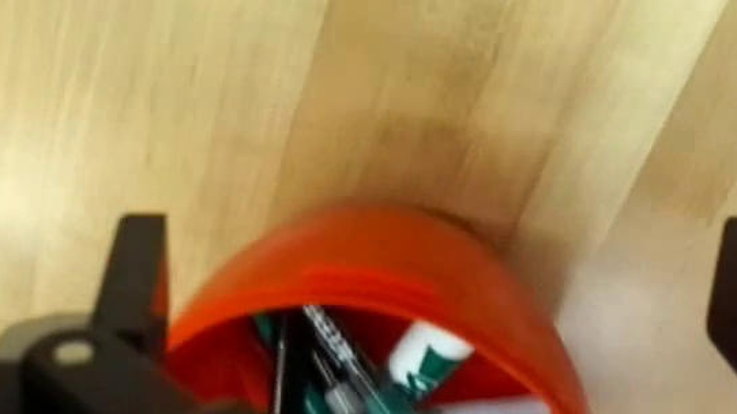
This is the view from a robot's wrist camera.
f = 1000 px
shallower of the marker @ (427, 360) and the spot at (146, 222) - the spot at (146, 222)
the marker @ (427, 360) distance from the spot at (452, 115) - 7.7 cm
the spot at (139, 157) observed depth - 34.8 cm
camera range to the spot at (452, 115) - 31.8 cm
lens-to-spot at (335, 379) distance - 34.1 cm
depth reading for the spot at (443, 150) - 32.6 cm
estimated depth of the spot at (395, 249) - 28.7 cm
